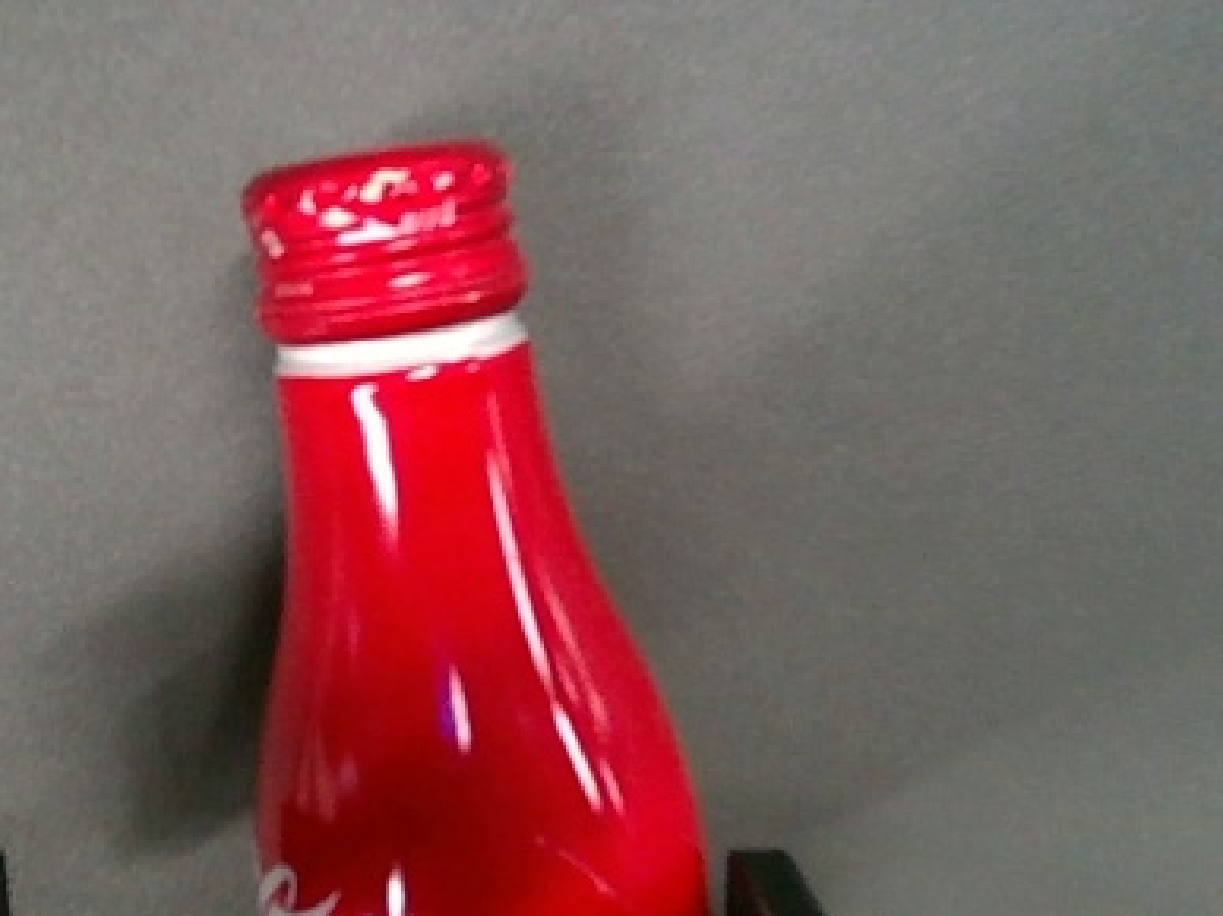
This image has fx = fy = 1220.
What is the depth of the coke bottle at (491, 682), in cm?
13.4
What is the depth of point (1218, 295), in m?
0.161
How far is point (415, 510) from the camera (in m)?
0.125
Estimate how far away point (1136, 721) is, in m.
0.173
